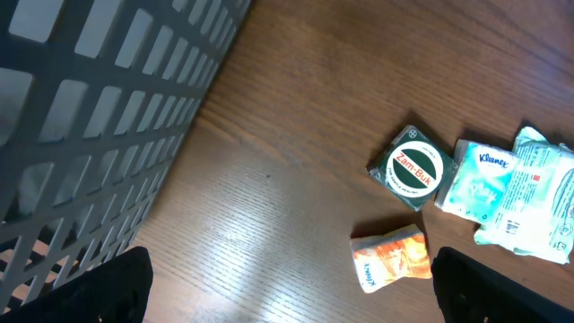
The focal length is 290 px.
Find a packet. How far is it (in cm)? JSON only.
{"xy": [389, 255], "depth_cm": 28.8}
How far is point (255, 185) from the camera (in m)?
0.33
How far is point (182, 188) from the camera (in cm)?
33.1
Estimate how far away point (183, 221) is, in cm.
33.5
